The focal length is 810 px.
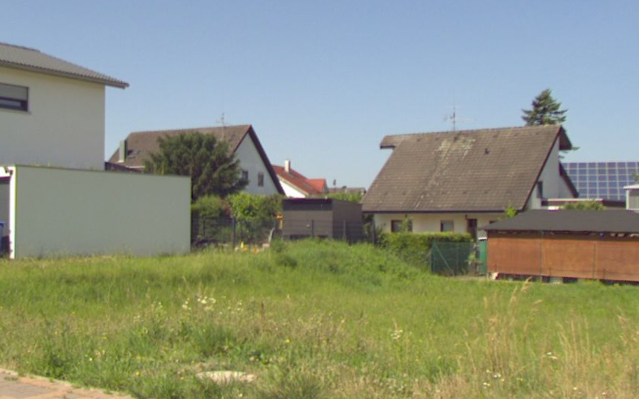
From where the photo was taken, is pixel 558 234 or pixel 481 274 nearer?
pixel 558 234

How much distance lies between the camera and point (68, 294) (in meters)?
18.2

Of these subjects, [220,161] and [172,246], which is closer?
[172,246]

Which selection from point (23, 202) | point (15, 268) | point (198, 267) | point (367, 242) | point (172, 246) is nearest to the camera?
point (15, 268)

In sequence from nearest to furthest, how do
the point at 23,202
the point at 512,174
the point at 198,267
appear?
1. the point at 23,202
2. the point at 198,267
3. the point at 512,174

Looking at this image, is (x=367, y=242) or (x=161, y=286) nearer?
(x=161, y=286)

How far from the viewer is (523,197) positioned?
178 feet

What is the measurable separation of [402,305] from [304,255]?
436 centimetres

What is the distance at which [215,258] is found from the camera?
24.0 metres

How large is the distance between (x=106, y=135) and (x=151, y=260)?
512 centimetres

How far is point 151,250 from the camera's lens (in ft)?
80.2

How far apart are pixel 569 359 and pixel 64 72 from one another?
1734cm

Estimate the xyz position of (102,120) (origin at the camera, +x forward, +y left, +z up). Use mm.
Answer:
(26651, 7351, 2598)

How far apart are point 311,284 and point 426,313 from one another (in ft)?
14.7

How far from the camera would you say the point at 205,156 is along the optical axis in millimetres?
55389

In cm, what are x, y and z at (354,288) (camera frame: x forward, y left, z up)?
(2788, -108, -294)

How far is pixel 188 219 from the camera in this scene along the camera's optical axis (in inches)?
1018

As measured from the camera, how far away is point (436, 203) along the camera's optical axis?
5739 centimetres

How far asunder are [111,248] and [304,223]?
1302 centimetres

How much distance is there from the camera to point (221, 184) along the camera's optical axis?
56951 millimetres

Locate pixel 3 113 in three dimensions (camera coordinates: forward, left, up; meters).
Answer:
(23.25, 9.47, 2.51)

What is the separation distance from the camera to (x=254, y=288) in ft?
78.6

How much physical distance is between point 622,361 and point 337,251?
677 inches
